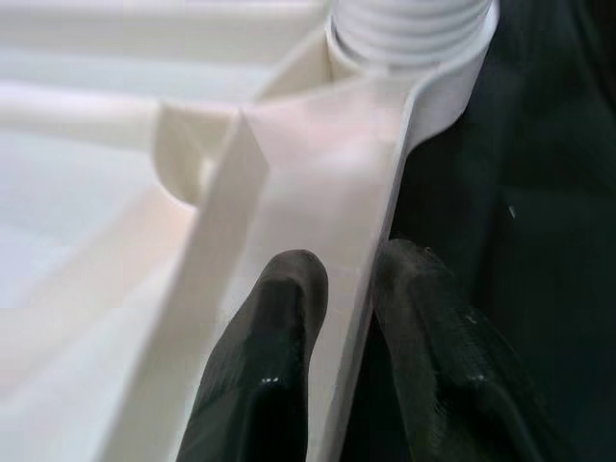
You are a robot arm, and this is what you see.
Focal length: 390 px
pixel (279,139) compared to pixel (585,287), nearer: Pixel (585,287).
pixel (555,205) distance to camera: 12.6 cm.
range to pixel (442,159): 14.2 cm.
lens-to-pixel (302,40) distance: 15.8 cm.
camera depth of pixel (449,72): 12.8 cm.
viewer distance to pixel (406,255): 8.8 cm.
